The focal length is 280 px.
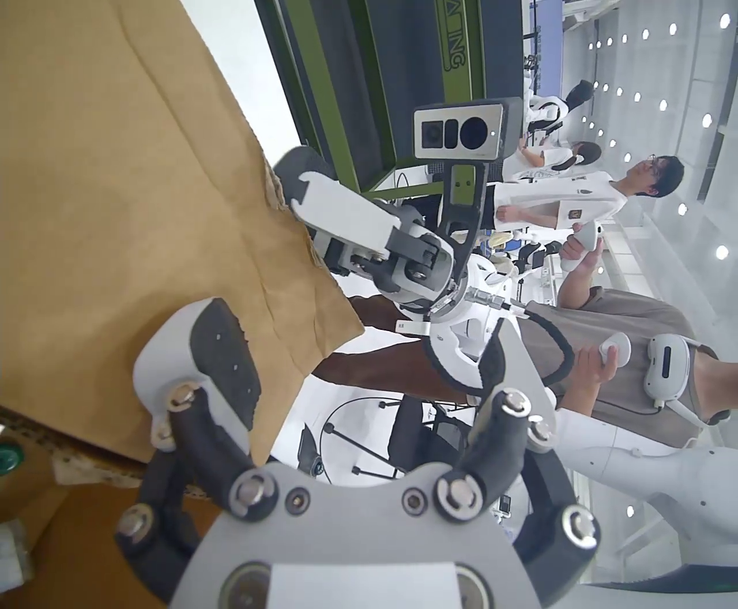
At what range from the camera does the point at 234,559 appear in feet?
0.170

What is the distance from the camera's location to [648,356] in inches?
24.56

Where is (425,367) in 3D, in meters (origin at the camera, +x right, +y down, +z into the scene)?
(0.209, 0.186, 0.870)

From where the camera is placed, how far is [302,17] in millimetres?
573

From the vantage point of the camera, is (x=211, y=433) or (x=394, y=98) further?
(x=394, y=98)

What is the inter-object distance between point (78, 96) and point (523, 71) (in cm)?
124.2

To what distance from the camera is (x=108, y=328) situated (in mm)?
87

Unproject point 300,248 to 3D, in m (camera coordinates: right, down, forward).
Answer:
(-0.030, -0.032, 0.144)

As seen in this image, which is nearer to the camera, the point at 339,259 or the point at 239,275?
the point at 239,275

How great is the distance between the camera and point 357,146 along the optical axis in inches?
33.32

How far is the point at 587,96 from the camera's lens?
2.260 meters

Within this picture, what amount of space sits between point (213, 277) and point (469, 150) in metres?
0.172

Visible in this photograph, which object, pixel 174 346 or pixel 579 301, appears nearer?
pixel 174 346

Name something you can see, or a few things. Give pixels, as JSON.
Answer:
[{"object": "green cap", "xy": [7, 459]}]

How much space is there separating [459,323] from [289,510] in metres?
0.246

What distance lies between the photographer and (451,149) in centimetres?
18.2

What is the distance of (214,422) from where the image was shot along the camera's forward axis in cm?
7.3

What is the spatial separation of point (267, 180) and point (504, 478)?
135mm
